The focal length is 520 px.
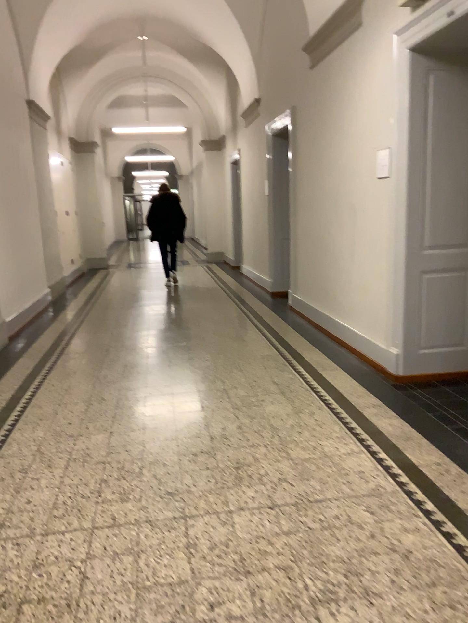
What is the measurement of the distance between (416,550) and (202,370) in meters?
2.53

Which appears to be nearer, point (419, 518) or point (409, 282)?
point (419, 518)

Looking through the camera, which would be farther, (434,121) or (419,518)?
(434,121)

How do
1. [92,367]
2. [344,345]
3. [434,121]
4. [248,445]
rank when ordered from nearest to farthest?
1. [248,445]
2. [434,121]
3. [92,367]
4. [344,345]

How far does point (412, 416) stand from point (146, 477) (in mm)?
1699

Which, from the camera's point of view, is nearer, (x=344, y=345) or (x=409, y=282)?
(x=409, y=282)

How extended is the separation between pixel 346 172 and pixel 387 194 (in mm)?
851

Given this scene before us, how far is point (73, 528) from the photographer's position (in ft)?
7.33

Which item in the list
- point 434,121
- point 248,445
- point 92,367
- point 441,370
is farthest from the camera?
point 92,367

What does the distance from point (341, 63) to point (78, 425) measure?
3717 mm

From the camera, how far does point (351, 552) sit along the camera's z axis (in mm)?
2014

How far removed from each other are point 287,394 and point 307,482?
1.21 metres

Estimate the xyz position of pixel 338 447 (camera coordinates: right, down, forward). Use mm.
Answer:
(590, 799, 2891)

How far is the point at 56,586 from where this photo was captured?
1890 mm

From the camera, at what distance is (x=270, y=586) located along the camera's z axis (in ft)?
6.07

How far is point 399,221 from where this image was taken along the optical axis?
3705mm

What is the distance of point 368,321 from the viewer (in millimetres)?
4469

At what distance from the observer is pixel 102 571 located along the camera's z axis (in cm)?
195

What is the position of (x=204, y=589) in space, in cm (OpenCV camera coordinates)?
(-10, 102, 185)

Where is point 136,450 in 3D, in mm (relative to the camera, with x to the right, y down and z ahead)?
(-547, 827, 2943)

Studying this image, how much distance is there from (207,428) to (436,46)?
290 cm

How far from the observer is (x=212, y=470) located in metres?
2.69

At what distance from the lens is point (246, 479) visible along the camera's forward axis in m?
2.58
